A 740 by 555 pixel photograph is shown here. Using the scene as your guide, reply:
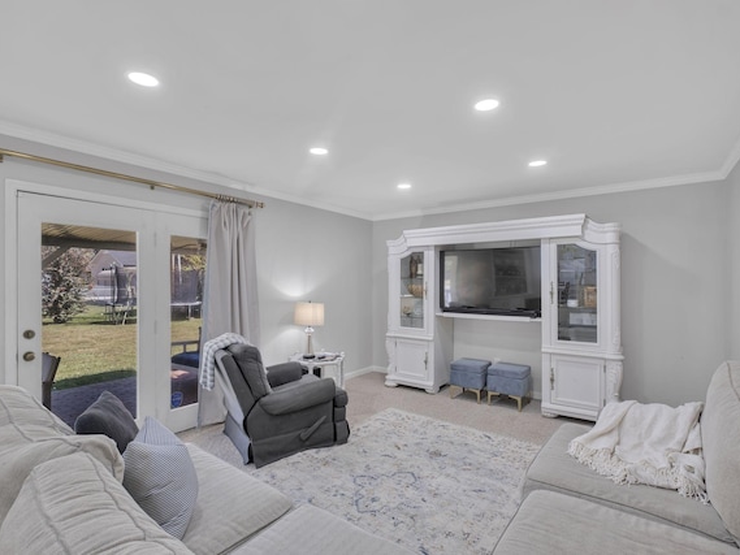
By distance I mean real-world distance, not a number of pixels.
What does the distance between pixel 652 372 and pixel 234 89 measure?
4553 mm

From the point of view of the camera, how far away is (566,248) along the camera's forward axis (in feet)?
13.1

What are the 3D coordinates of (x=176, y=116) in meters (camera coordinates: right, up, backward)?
(-1.26, 1.05, -2.50)

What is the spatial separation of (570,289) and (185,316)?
389cm

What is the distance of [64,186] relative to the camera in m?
2.91

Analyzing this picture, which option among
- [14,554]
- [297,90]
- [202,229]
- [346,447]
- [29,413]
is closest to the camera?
[14,554]

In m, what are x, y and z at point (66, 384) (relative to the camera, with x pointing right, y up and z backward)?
(-2.32, -0.82, -2.95)

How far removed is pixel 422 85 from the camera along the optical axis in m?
2.09

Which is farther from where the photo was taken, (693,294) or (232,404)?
(693,294)

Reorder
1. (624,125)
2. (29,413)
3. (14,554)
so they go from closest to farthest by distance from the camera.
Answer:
(14,554) < (29,413) < (624,125)

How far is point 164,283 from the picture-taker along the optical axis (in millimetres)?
3482

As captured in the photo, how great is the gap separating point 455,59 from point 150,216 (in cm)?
287

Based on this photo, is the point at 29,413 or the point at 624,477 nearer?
the point at 29,413

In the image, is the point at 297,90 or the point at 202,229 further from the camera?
the point at 202,229

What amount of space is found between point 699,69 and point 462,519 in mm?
2749

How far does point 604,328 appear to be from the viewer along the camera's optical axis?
3780 mm

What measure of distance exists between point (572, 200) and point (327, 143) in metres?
3.02

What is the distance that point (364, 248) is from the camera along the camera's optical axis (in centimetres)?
589

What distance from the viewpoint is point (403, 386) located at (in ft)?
16.9

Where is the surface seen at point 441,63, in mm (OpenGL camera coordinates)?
(353, 1058, -1882)

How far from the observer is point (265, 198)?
14.4 feet

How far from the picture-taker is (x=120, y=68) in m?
1.95

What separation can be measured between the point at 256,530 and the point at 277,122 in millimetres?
2310
